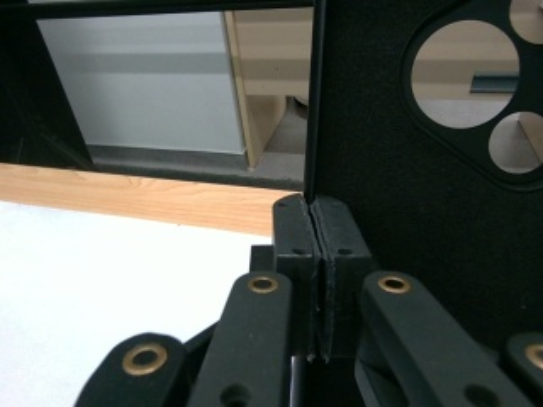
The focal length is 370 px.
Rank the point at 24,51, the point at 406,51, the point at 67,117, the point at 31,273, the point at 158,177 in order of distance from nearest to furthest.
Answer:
the point at 406,51 → the point at 31,273 → the point at 24,51 → the point at 67,117 → the point at 158,177

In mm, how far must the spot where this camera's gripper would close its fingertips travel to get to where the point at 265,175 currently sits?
1435

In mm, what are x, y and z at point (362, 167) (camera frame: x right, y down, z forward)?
(28, -11, 115)

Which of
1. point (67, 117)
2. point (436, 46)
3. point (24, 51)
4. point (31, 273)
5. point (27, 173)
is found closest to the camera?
point (31, 273)

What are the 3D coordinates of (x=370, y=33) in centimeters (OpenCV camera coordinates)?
(2.8, -4.9, 10.5)

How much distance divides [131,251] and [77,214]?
3.89 inches

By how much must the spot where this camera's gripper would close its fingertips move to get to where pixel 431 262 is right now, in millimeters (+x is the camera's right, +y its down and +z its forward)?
(41, 12, 6)

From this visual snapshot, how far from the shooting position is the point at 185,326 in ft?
0.855

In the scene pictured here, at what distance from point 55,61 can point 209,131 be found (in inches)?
27.41

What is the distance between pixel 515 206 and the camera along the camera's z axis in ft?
0.364

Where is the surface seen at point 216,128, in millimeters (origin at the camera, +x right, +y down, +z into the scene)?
(-224, -308, 1507)

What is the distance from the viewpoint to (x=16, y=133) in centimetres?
136.4

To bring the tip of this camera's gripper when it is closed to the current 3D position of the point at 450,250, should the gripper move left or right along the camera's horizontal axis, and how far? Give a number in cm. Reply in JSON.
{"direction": "right", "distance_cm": 4.7}

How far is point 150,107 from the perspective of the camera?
5.016ft

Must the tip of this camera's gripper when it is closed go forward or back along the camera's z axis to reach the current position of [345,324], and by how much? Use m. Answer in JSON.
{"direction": "back", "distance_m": 0.034}

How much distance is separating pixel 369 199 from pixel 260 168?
1479 millimetres

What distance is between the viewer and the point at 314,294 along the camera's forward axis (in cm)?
8.1

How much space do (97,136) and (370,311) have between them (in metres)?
1.868

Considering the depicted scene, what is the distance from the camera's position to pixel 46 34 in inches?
57.25

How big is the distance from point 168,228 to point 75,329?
0.116 meters

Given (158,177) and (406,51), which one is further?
(158,177)

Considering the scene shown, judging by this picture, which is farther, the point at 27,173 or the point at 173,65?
the point at 173,65

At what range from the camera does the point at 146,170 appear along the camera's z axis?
5.478ft

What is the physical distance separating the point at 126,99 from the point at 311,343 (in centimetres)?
164.6

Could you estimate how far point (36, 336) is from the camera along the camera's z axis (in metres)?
0.266

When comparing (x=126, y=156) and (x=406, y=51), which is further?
(x=126, y=156)

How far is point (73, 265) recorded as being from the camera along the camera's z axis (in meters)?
0.321
